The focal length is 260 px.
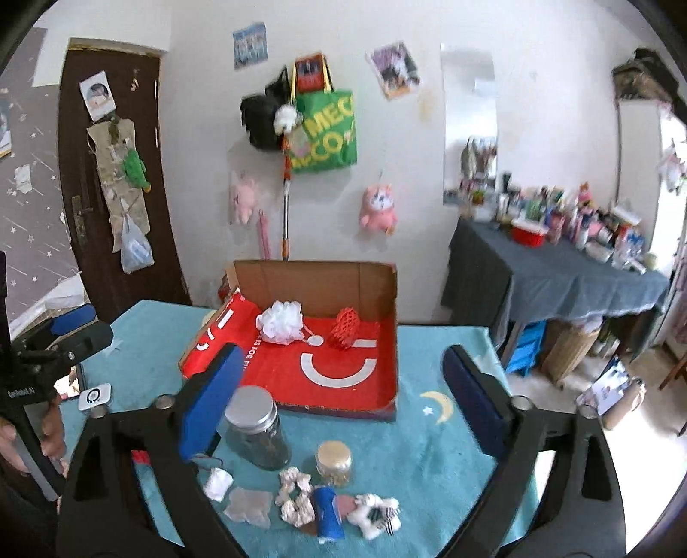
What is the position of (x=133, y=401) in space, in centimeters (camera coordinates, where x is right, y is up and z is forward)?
(-39.7, -24.4, 34.2)

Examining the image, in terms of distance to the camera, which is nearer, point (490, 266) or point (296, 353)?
point (296, 353)

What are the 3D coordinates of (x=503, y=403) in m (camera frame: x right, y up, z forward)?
(0.051, -0.041, 0.064)

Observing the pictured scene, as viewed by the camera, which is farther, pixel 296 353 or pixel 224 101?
pixel 224 101

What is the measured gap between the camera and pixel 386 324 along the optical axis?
21.65 inches

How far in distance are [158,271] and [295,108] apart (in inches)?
53.15

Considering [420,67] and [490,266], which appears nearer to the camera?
[490,266]

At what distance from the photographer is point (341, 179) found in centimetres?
131.8

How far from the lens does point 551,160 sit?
1035 millimetres

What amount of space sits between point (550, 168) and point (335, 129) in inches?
47.40

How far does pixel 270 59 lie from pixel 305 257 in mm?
1192

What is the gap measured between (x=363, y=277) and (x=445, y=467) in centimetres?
37.9

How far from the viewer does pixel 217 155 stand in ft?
4.401

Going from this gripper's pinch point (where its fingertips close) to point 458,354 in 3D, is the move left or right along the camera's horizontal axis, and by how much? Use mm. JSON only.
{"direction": "right", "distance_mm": 46}

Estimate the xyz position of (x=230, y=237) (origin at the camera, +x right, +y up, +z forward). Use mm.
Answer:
(-703, 231, 1568)

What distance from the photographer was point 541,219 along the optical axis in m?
1.046

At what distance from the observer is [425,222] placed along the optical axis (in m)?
1.346

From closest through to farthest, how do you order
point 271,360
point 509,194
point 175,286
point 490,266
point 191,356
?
point 191,356
point 271,360
point 490,266
point 509,194
point 175,286

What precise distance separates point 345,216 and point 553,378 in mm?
1496

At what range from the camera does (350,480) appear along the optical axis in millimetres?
258

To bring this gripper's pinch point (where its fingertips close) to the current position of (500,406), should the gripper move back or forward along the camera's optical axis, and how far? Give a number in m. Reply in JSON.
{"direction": "back", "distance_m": 0.066}

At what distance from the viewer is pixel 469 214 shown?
4.041ft

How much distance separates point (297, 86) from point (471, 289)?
1232mm

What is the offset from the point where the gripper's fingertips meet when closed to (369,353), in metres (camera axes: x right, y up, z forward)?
(0.052, -0.115, 0.358)

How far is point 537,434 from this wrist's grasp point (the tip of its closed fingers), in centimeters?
9.8

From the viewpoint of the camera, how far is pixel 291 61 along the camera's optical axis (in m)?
1.052

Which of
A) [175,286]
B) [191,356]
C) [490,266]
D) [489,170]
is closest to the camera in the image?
[191,356]
